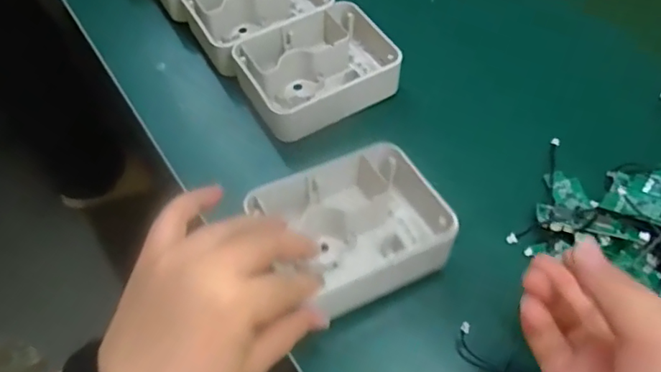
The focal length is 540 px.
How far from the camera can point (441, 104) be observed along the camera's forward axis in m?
0.730

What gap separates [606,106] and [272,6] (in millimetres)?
455

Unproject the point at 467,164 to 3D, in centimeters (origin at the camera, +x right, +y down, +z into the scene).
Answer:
(18.7, -2.9, 73.2)

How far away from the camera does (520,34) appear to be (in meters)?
0.712

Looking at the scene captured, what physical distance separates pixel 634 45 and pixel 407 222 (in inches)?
18.62

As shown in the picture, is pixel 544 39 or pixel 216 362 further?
pixel 544 39

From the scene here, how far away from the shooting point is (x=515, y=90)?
727mm

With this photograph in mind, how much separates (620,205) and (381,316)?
199 millimetres

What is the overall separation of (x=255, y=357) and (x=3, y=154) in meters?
1.072

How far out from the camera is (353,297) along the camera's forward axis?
1.135 feet

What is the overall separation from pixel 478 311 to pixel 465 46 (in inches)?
17.18

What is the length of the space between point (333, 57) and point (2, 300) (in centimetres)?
103.8

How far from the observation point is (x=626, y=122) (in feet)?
2.256

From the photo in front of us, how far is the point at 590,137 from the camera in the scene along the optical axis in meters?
0.703

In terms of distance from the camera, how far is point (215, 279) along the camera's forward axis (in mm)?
271

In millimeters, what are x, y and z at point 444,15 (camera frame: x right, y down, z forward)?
(148, -222, 701)

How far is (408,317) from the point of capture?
1.257 ft

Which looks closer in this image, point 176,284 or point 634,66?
point 176,284

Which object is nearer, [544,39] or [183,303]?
[183,303]

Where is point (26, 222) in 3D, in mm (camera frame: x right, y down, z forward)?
(-659, 79, 1168)

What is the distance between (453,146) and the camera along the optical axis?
733 millimetres
